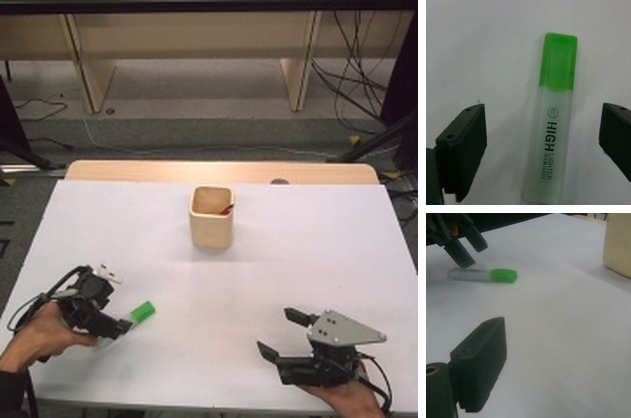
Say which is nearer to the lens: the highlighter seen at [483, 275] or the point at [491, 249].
The highlighter seen at [483, 275]
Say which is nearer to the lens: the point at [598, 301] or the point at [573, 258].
The point at [598, 301]
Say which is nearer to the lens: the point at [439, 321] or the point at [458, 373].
The point at [458, 373]
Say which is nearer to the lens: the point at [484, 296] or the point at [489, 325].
The point at [489, 325]
